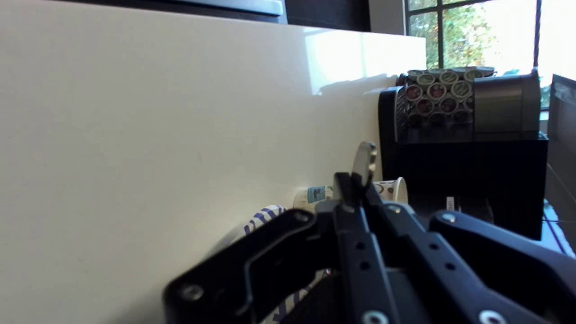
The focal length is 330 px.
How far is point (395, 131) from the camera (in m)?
0.76
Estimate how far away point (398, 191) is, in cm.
33.2
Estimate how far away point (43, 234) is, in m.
0.15
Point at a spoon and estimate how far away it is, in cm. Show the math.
Position in the image: (366, 163)
Edge pixels: (359, 188), (369, 142)
Apparent size = sqrt((369 - 359)^2 + (188 - 142)^2) = 47 px
Actual size: about 2.2 cm
Distance = focal length * actual size / apparent size = 330 * 2.2 / 47 = 15.4 cm
